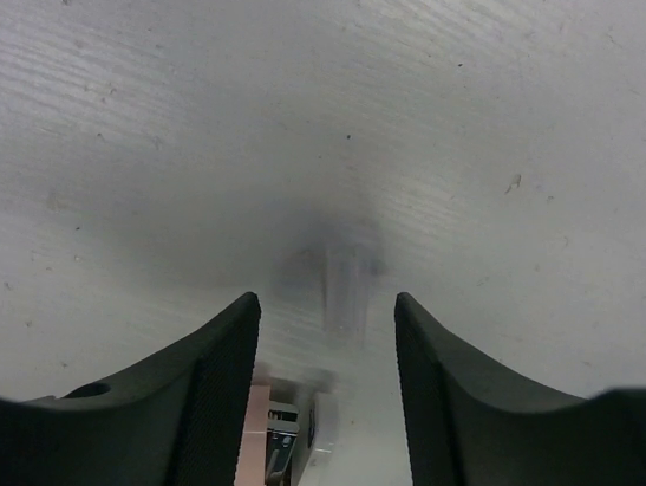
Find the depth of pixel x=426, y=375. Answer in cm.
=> 9.4
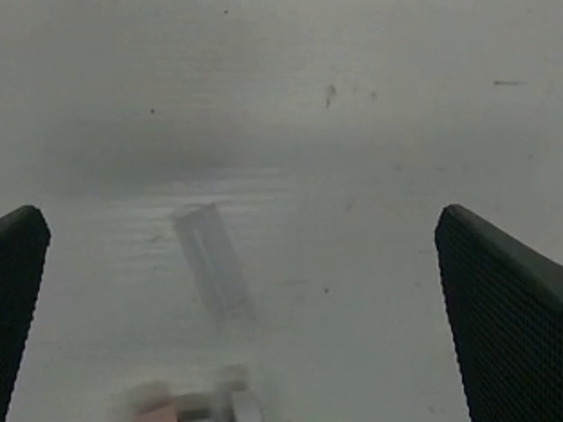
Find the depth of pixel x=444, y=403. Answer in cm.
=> 27.4
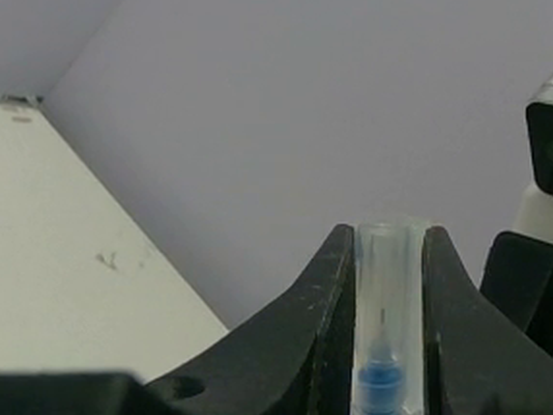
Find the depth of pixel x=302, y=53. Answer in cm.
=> 90.0
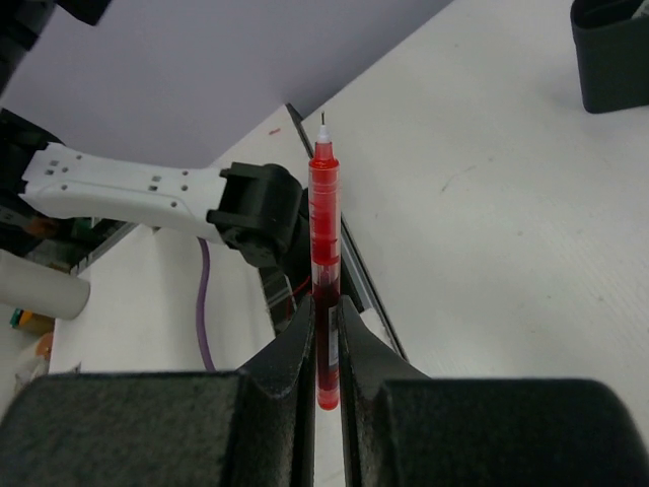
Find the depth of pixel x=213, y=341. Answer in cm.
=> 51.5
